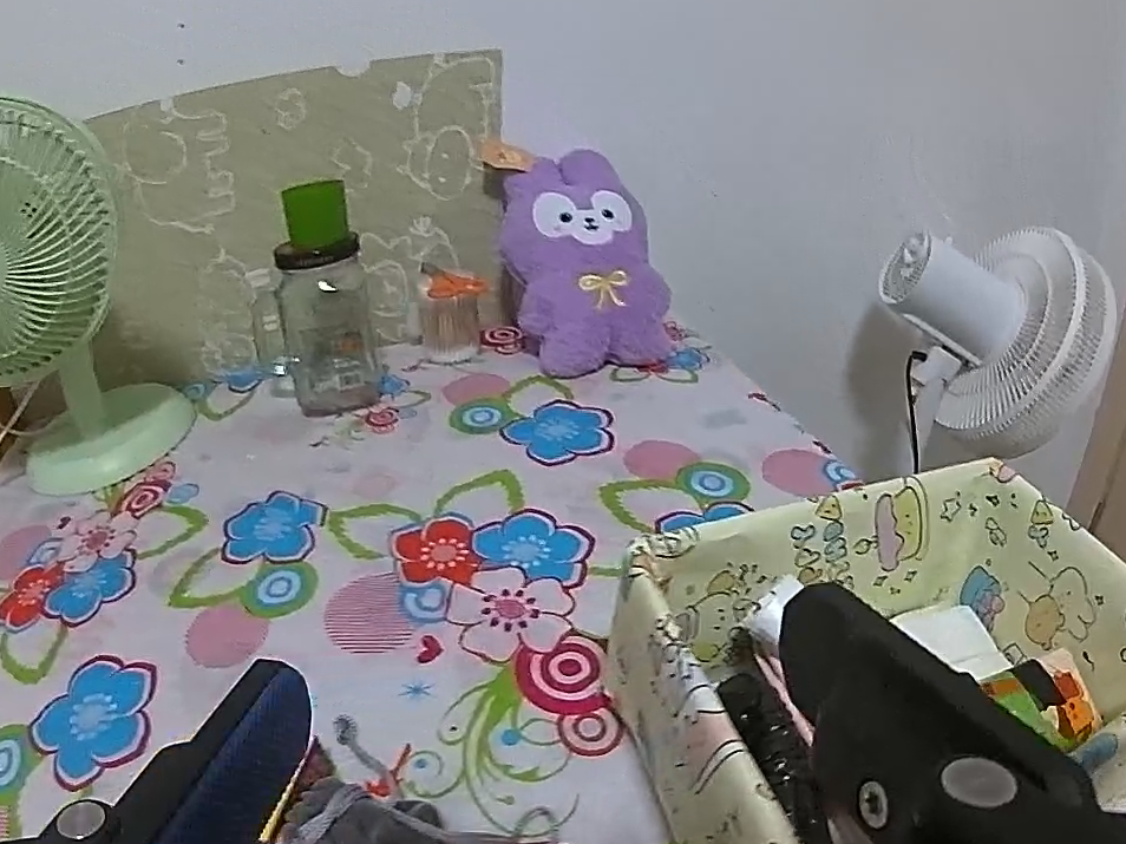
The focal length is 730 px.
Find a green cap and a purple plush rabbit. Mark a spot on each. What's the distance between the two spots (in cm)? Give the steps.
Green cap: at (316, 213), depth ≈ 50.6 cm
Purple plush rabbit: at (583, 263), depth ≈ 61.0 cm
Gap across the image ≈ 20.4 cm
Depth gap = 61.0 - 50.6 = 10.4 cm
Distance = √(gap across the image² + depth gap²) = √(20.4² + 10.4²) = 22.9 cm
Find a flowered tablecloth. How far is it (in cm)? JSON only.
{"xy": [388, 532], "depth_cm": 43.9}
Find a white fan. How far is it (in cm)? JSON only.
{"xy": [1014, 329], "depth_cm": 71.6}
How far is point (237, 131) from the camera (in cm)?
55.7
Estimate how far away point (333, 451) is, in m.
0.52
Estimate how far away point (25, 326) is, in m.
0.38
